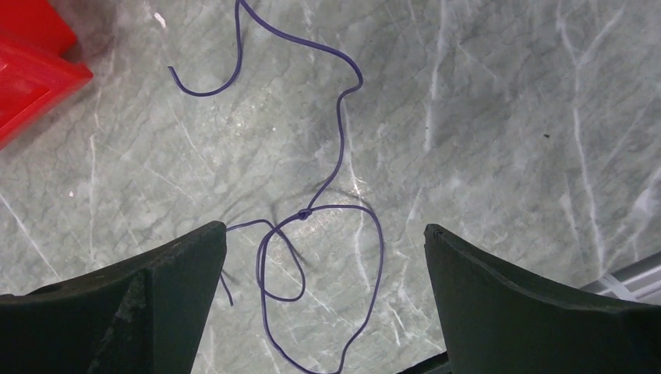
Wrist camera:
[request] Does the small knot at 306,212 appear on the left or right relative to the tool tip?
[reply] To grasp the small knot at 306,212, the jaws have to slide left.
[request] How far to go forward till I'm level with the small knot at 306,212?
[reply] The gripper's remaining advance to be level with the small knot at 306,212 is 4.1 centimeters.
